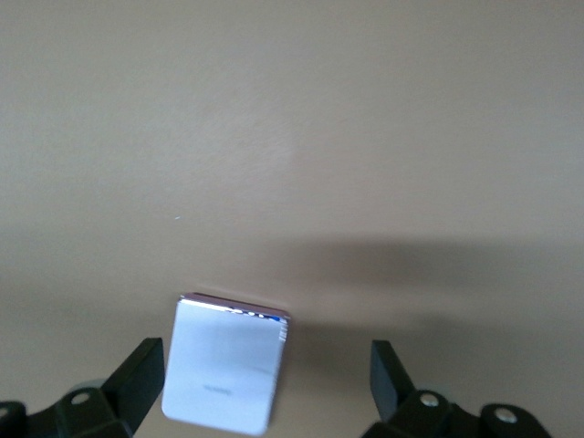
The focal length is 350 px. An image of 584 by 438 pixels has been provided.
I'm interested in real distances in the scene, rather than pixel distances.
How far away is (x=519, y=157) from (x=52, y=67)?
325mm

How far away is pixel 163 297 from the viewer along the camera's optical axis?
0.252 m

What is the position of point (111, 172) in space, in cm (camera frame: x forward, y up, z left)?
(24.8, 3.4, 12.9)

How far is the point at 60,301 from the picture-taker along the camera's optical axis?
10.10 inches

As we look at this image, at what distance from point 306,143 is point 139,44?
13.5 cm

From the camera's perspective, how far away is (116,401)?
113 mm

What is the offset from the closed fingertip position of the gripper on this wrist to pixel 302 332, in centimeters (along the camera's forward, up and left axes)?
(8.1, -1.8, -1.6)

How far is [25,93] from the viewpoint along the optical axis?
0.250m

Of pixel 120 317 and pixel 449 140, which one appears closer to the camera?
pixel 449 140

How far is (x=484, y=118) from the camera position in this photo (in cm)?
22.6

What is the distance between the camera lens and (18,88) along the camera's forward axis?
0.822ft

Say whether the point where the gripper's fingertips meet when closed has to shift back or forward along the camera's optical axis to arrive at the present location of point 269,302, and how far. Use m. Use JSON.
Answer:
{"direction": "forward", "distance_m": 0.082}

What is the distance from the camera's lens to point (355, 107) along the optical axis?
23.3 centimetres

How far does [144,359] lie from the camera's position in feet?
0.428

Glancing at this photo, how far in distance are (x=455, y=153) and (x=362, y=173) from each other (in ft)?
0.201

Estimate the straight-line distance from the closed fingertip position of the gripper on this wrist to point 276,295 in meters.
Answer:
0.082

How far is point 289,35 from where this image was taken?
0.765ft

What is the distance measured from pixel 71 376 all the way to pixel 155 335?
0.239 feet

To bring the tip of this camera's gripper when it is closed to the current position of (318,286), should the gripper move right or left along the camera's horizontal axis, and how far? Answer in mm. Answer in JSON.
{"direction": "right", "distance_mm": 28}

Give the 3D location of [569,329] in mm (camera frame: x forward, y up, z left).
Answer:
(230, -72, -181)

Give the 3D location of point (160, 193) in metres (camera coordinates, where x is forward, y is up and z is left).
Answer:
(0.246, 0.019, 0.094)

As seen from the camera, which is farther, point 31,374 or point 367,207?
point 31,374

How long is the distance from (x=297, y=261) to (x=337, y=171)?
0.067 m

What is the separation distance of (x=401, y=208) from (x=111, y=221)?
20.2 centimetres
